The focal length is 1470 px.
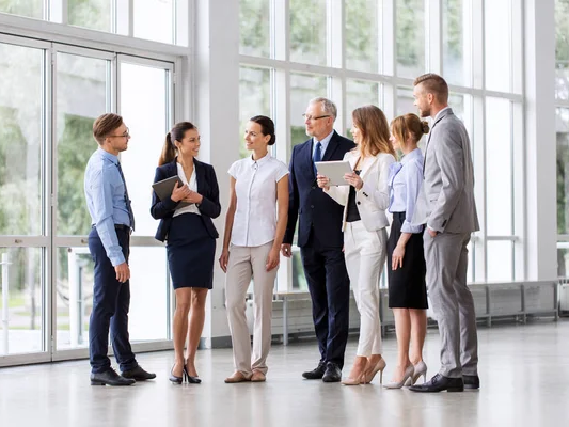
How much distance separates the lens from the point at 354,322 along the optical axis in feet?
50.5

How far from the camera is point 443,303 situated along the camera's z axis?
8.28m

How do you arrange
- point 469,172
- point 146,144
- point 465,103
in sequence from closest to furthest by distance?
1. point 469,172
2. point 146,144
3. point 465,103

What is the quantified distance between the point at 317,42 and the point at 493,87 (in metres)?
4.44

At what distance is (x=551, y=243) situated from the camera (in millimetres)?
19499

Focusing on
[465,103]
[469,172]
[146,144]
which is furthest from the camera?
[465,103]

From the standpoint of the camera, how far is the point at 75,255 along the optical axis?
39.3ft

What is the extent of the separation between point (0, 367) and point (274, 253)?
3.06 meters

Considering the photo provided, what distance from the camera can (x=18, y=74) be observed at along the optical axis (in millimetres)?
11416

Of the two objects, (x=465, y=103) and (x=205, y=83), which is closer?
(x=205, y=83)

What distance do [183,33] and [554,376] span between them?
530 centimetres

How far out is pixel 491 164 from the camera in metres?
19.3

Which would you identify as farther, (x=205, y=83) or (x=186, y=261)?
(x=205, y=83)

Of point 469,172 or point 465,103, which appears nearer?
point 469,172

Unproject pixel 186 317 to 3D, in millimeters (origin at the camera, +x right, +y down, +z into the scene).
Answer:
(-597, 633, 8965)

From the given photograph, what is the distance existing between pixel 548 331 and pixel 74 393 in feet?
27.9

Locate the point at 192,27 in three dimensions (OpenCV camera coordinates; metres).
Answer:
(-0.84, -1.70, 13.43)

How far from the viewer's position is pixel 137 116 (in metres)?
12.9

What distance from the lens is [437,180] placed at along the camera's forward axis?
27.4 feet

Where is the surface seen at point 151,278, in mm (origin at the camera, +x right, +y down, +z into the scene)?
(-1184, 573, 13084)

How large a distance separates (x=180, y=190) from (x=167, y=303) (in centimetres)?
450

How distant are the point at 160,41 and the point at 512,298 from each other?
7069 mm

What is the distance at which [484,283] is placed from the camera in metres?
17.9
